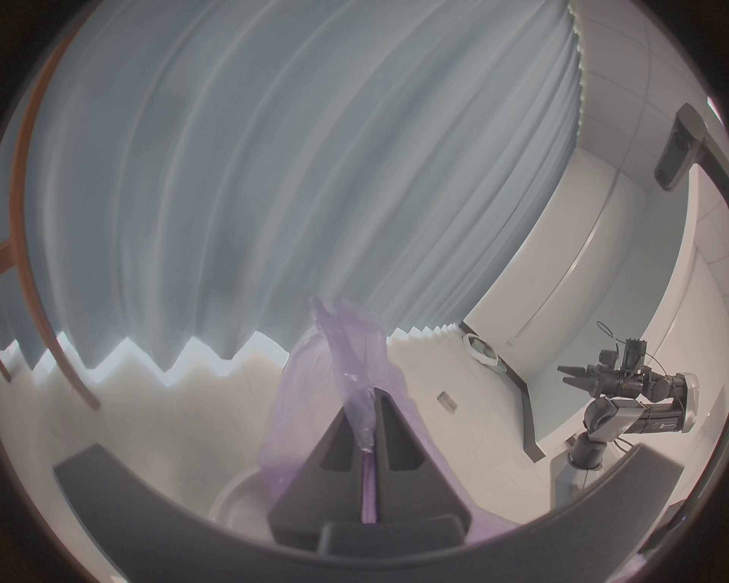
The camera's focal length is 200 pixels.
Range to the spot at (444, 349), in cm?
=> 136.4 cm.
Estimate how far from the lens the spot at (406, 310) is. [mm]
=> 949 mm.
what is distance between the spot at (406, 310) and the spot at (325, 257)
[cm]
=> 60.7 cm.
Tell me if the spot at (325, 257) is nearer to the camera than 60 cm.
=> Yes.
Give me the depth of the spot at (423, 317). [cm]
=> 116.4 cm.
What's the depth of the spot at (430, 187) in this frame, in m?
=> 0.527 m.
